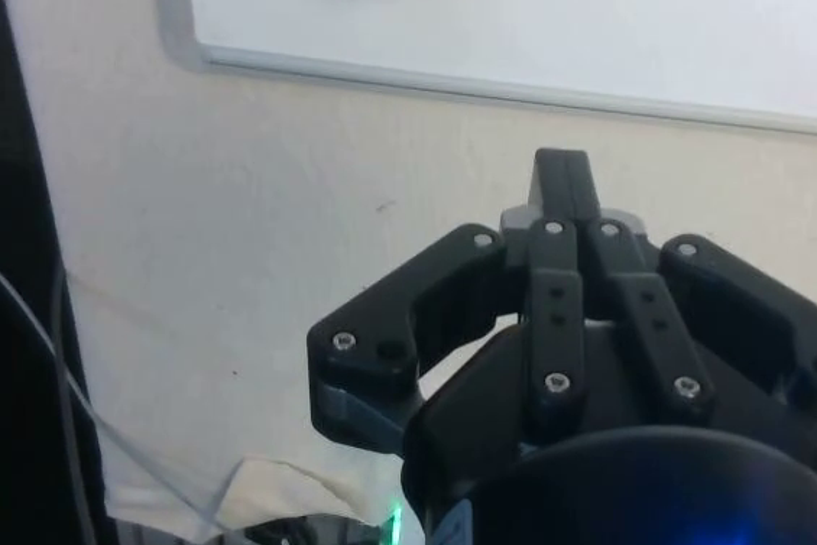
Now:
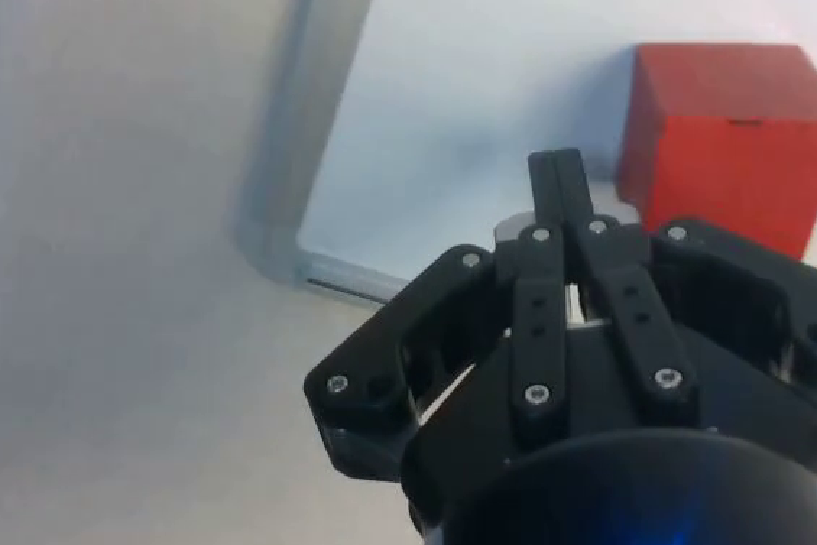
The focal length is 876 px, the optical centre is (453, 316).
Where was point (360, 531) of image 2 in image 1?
[321, 253]
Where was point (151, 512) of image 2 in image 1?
[186, 259]
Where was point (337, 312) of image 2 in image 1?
[245, 88]
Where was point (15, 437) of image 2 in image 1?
[90, 215]
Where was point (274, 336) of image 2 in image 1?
[213, 112]
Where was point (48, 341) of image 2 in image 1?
[88, 142]
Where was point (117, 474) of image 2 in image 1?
[157, 233]
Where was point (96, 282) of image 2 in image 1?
[101, 95]
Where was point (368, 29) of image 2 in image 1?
out of view
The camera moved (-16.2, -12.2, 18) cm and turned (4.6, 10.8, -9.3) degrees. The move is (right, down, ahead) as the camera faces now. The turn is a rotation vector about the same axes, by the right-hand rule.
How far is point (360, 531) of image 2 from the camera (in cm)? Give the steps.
Match in image 1: (321, 253)
Lens distortion: small
Corrected for the turn = (321, 253) rotated by (-4.6, -10.8, 9.3) degrees = (153, 287)
Disparity in y = 287 - 531 = -244 px
Pixels from centre = 287 - 316 = -29 px
Depth = (focal length * move down - pixels from centre * move ahead) / disparity = (876 * (-12.2) - (-29) * 18) / (-244) = (-10687.2 - (-522)) / (-244) = -10165.2 / (-244) = 41.7 cm
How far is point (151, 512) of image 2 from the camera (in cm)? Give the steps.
Match in image 1: (186, 259)
Lens distortion: small
Corrected for the turn = (186, 259) rotated by (-4.6, -10.8, 9.3) degrees = (3, 268)
Disparity in y = 268 - 512 = -244 px
Pixels from centre = 268 - 316 = -48 px
Depth = (focal length * move down - pixels from centre * move ahead) / disparity = (876 * (-12.2) - (-48) * 18) / (-244) = (-10687.2 - (-864)) / (-244) = -9823.2 / (-244) = 40.3 cm
